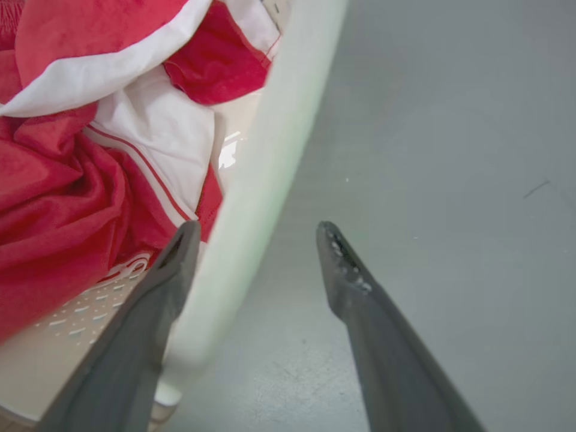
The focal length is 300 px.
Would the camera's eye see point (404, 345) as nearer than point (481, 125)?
Yes

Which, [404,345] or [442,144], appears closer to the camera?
[404,345]

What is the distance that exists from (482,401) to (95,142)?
34.0 centimetres

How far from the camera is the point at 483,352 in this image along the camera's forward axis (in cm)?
23.1

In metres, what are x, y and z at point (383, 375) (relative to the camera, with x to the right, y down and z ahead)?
(0.021, 0.035, 0.067)

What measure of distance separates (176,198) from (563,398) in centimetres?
31.8

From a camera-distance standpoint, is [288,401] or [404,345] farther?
[288,401]

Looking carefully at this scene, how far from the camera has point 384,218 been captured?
0.229m

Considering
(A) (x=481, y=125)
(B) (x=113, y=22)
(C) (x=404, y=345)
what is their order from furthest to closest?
1. (A) (x=481, y=125)
2. (B) (x=113, y=22)
3. (C) (x=404, y=345)

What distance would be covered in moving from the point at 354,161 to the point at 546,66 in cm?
14.3

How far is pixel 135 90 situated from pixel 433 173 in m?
0.220

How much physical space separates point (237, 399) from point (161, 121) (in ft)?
0.769

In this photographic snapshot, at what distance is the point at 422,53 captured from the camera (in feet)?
0.719

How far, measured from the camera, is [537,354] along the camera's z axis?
22.8 centimetres

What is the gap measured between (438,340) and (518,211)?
0.355 feet

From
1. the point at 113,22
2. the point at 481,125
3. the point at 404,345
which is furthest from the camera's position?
the point at 481,125

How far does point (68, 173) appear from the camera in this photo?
0.549 ft

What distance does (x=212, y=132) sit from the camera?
0.661 feet

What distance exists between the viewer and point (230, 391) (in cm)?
24.8

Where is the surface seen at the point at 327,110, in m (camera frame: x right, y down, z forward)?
(0.029, -0.080, 0.226)

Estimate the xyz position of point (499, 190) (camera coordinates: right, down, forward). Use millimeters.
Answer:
(148, -18, 223)

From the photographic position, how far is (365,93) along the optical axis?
22.3cm

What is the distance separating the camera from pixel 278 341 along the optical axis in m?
0.242
